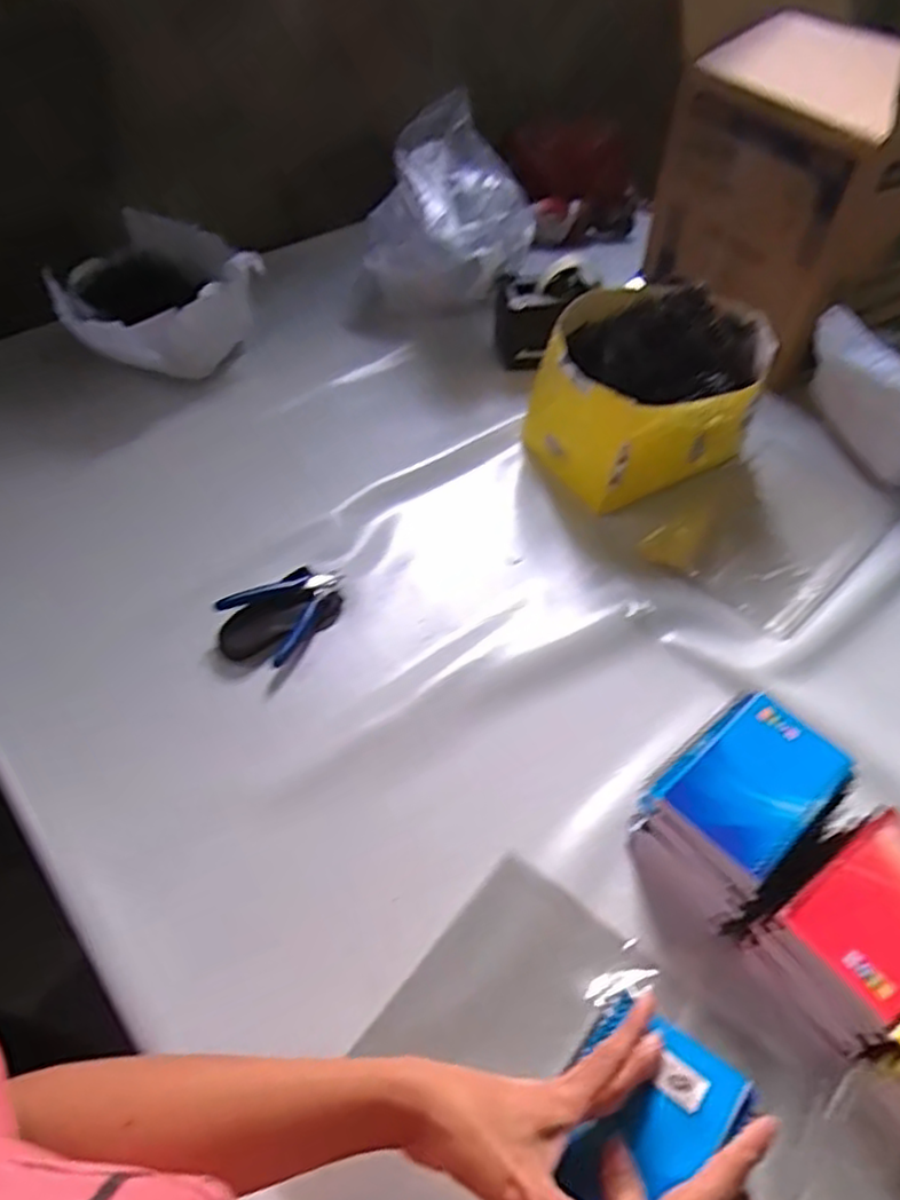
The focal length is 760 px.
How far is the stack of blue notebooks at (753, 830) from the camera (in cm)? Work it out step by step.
Edges: (838, 748), (675, 929)
Real span across the line of sight: about 18.4 cm
Span in the image = sqrt((838 - 675)^2 + (929 - 748)^2) = 244 px
Depth = focal length * real span / span in the image = 760 * 18.4 / 244 = 57.3 cm
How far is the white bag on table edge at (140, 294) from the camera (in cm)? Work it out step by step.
Edges: (44, 271), (251, 326)
Real span across the line of sight: about 27.3 cm
Span in the image = sqrt((251 - 44)^2 + (326 - 271)^2) = 214 px
Depth = focal length * real span / span in the image = 760 * 27.3 / 214 = 97.0 cm
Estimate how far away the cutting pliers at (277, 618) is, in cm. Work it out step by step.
Edges: (217, 646), (343, 597)
Real span across the line of sight: about 12.8 cm
Span in the image = sqrt((343 - 217)^2 + (646 - 597)^2) = 135 px
Depth = focal length * real span / span in the image = 760 * 12.8 / 135 = 72.1 cm
